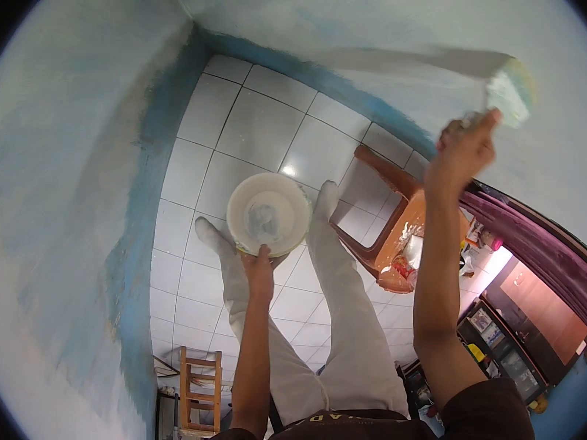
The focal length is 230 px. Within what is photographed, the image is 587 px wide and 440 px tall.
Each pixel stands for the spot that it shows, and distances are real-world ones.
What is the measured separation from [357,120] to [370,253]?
576mm

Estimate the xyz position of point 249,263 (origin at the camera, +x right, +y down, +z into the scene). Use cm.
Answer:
(-9.0, 8.8, 44.8)

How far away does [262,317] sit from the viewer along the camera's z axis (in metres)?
0.403

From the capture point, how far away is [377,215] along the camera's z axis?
114.1cm

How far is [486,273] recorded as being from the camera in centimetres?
174.8

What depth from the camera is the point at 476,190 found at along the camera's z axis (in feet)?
2.703

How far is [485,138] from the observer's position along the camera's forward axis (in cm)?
17.5

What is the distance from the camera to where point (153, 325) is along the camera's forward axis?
3.854 feet

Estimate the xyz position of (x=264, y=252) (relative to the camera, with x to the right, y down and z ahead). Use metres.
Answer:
(-0.058, 0.066, 0.454)

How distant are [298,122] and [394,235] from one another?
584 millimetres

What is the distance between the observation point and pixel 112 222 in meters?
0.462

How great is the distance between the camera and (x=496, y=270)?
5.549 feet

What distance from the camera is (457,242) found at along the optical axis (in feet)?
0.794

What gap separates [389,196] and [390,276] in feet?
1.584

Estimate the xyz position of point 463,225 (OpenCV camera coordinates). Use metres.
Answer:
(0.701, 0.017, 0.740)
